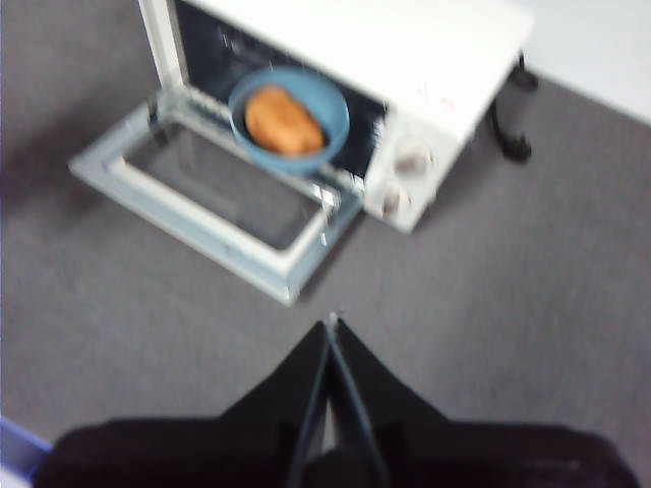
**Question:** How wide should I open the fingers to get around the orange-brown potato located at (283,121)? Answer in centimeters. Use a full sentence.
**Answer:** The width across the orange-brown potato located at (283,121) works out to 6.0 cm.

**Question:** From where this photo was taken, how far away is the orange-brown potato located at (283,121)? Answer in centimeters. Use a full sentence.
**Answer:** Measured from the camera, the orange-brown potato located at (283,121) is 45.0 cm away.

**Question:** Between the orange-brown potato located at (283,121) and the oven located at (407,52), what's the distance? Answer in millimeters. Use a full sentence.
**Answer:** The real-world distance between the orange-brown potato located at (283,121) and the oven located at (407,52) is approximately 133 mm.

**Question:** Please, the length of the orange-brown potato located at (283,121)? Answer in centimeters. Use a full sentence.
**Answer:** The physical length of the orange-brown potato located at (283,121) comes to roughly 8.6 cm.

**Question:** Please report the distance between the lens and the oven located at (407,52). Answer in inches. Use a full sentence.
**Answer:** Relative to the camera, the oven located at (407,52) sits at a depth of 16.7 in.

